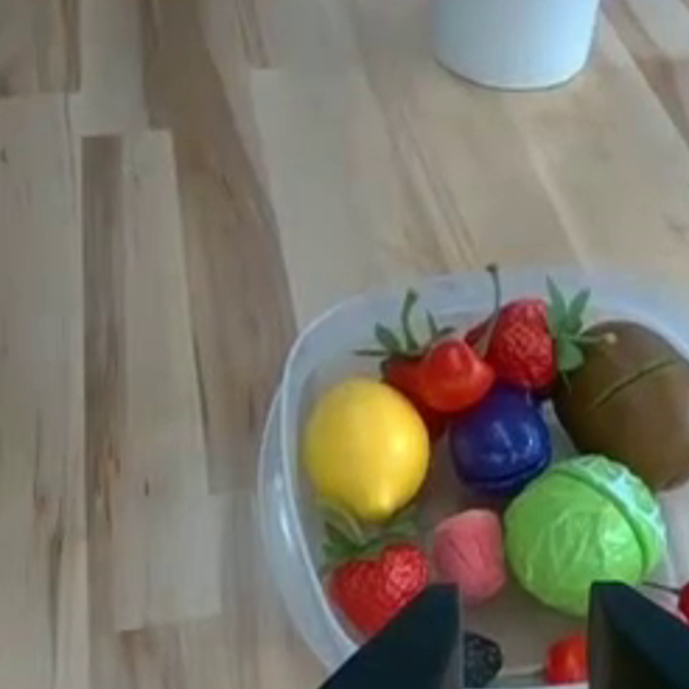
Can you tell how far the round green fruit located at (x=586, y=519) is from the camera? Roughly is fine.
289 millimeters

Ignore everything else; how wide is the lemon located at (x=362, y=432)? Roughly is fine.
44 millimeters

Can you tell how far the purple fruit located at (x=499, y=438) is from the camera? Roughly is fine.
313 millimeters

